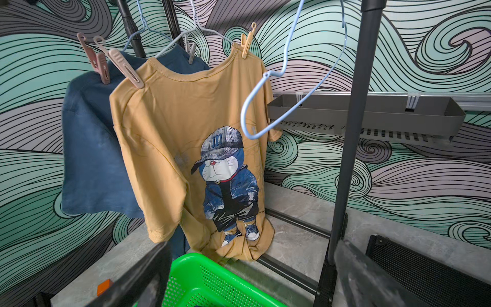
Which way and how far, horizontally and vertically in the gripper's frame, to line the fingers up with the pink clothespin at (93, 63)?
Left 284 mm and up 83 mm.
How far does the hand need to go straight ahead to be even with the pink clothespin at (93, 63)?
277 mm.
